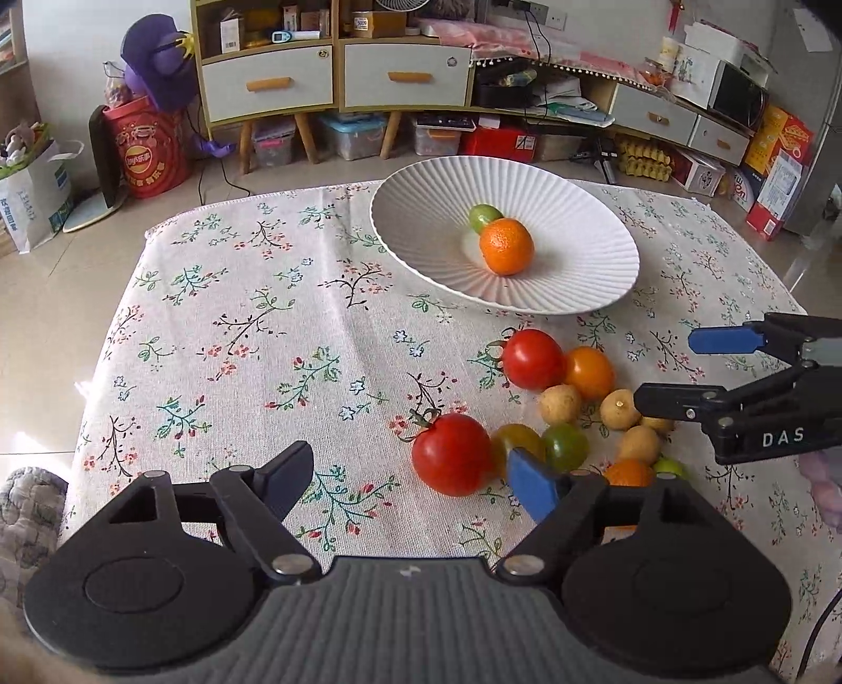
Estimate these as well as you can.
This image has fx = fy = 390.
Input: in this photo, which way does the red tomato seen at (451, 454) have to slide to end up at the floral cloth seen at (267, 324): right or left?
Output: left
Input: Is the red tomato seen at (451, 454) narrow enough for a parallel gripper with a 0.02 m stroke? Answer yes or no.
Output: no
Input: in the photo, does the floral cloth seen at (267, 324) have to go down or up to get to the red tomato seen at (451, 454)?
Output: down
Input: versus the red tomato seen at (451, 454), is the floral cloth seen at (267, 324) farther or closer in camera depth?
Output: farther
